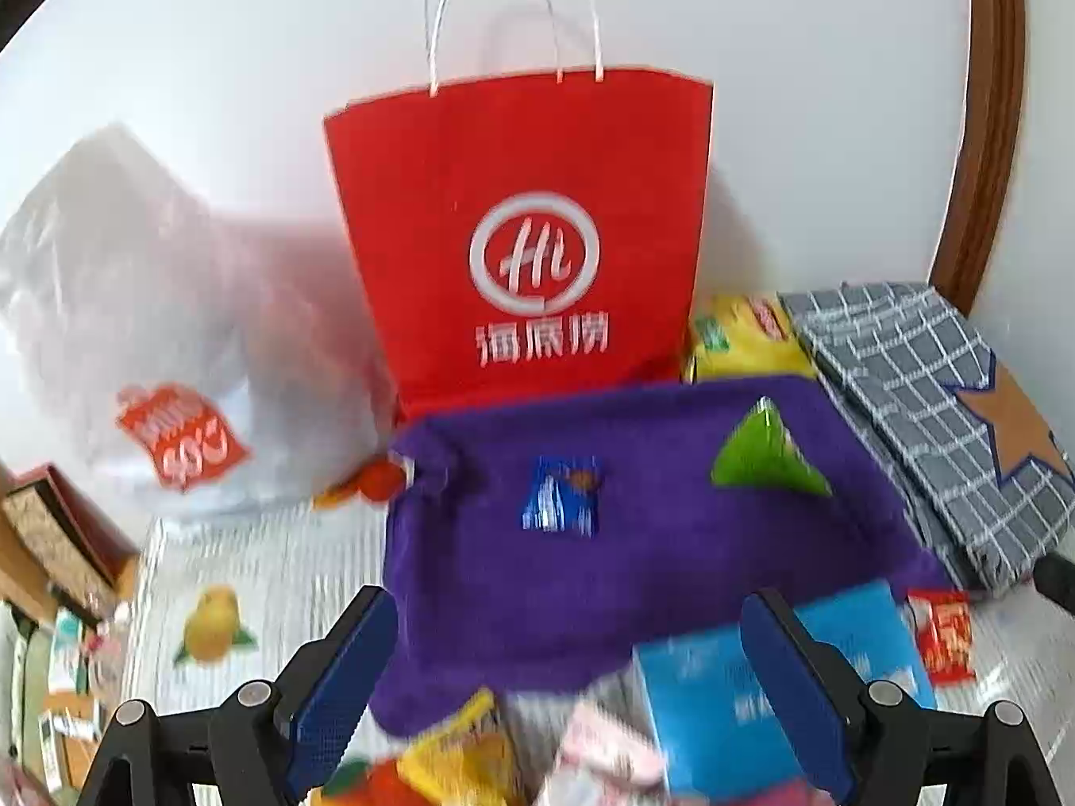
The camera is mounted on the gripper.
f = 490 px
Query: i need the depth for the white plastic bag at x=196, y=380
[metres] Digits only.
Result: 0.233
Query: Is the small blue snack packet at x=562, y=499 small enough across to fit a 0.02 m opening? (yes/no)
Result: No.
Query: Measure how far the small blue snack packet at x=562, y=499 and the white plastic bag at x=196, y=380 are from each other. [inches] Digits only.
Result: 10.1
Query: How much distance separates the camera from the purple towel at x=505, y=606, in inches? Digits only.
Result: 11.5
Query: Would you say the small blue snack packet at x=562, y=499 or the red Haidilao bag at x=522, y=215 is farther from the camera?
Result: small blue snack packet
